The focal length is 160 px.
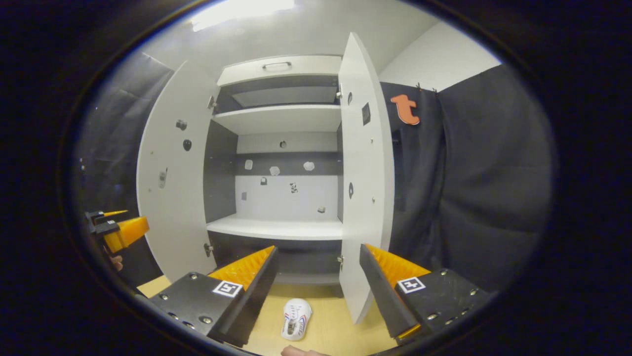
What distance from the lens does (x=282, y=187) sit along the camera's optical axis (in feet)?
2.452

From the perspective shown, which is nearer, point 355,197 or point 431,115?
point 355,197

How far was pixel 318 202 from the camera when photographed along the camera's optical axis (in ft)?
2.453

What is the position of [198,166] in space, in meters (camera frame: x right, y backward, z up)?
(-0.388, -0.411, 0.054)

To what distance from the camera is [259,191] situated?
74.4 centimetres

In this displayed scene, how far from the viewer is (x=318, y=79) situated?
49.3 centimetres

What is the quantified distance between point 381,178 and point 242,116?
1.805 ft

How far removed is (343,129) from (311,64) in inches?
13.24

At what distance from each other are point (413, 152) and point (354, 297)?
0.969 meters

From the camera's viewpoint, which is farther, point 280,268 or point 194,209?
point 280,268

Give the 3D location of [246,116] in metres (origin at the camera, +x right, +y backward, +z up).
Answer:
(-0.266, -0.511, 0.278)

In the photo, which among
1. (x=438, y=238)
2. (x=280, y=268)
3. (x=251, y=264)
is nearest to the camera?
(x=251, y=264)

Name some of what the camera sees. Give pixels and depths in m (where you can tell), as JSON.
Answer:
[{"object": "cabinet", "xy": [276, 66], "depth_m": 0.442}, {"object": "white shoe", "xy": [296, 319]}]

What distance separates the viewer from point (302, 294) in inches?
18.78

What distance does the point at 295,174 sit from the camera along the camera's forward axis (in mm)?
747

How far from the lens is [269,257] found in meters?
0.122

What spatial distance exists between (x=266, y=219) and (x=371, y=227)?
53.6cm

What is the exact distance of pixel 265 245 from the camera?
0.712 m
